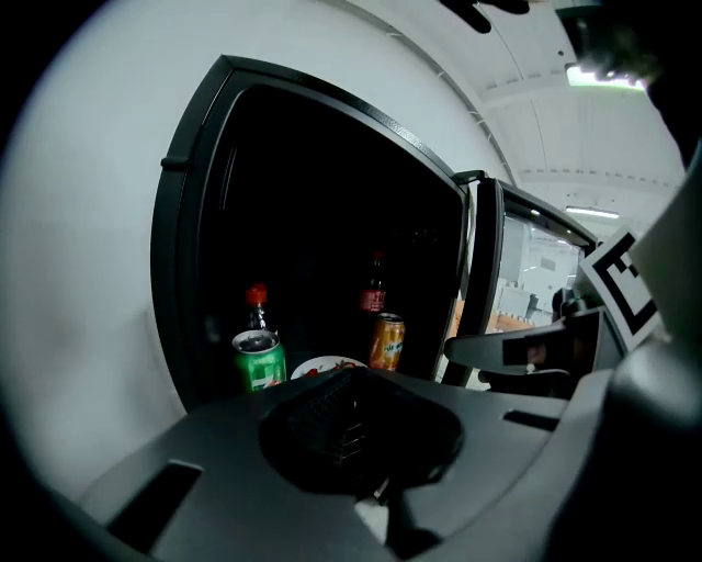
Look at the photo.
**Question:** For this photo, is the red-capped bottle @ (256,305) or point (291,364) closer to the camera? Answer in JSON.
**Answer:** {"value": "red-capped bottle @ (256,305)"}

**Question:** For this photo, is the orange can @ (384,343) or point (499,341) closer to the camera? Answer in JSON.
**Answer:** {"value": "point (499,341)"}

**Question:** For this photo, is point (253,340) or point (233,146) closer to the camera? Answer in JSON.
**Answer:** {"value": "point (233,146)"}

